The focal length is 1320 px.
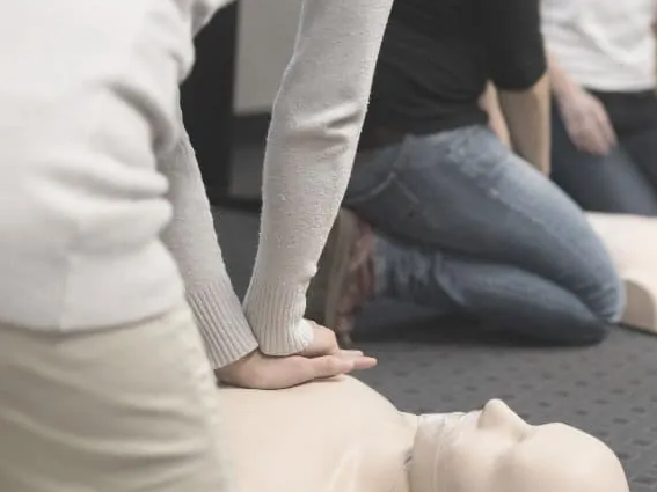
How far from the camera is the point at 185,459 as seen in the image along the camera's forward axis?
662mm

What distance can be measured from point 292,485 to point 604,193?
1181 mm

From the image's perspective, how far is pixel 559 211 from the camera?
1.71 metres

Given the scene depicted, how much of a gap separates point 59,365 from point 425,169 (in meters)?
1.03

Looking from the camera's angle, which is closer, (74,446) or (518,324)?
(74,446)

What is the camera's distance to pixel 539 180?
1702 mm

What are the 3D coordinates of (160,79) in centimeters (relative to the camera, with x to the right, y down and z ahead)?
(-8, -8, 66)

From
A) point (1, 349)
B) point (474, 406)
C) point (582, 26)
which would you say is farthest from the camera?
point (582, 26)

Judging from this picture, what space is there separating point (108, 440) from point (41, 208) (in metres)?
0.12

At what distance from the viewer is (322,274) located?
1.64 metres

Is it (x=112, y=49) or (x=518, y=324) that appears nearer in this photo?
(x=112, y=49)

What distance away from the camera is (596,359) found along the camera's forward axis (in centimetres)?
167

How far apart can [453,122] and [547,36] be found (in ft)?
1.69

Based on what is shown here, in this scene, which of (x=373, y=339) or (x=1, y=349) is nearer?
(x=1, y=349)

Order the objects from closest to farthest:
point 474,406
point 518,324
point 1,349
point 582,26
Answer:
point 1,349, point 474,406, point 518,324, point 582,26

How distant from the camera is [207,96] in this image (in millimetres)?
2594

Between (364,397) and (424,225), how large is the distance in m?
0.58

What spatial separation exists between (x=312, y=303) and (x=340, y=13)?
0.82 metres

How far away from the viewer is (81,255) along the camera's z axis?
0.62 m

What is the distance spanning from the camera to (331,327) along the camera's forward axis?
1646 mm

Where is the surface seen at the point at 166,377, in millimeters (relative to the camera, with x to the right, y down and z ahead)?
(-80, 65, 649)

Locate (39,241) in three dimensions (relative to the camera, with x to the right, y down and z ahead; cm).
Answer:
(-13, 0, 61)

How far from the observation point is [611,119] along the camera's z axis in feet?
7.02
